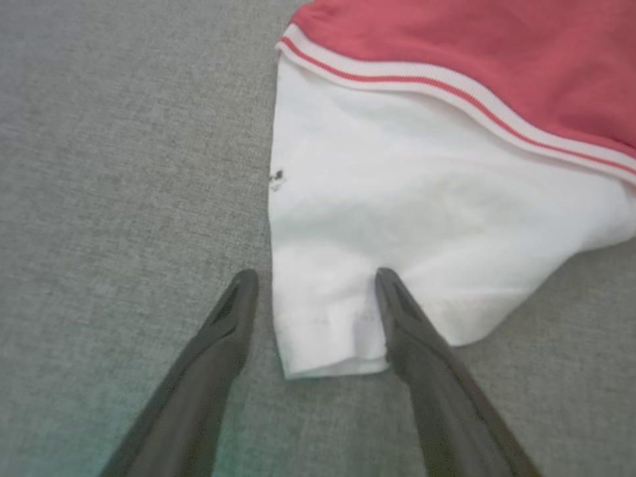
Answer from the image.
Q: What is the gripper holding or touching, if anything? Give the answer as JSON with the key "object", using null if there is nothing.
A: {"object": "white fabric"}
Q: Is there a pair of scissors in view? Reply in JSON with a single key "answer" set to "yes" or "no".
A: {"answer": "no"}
Q: Of pixel 61,44 and the white sleeve at 421,211, which is a longer way from the camera? Tell me briefly.
A: That would be pixel 61,44.
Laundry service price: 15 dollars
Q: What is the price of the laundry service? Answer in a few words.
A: 15 dollars
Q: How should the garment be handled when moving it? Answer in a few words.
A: Pinch gently and lift slowly
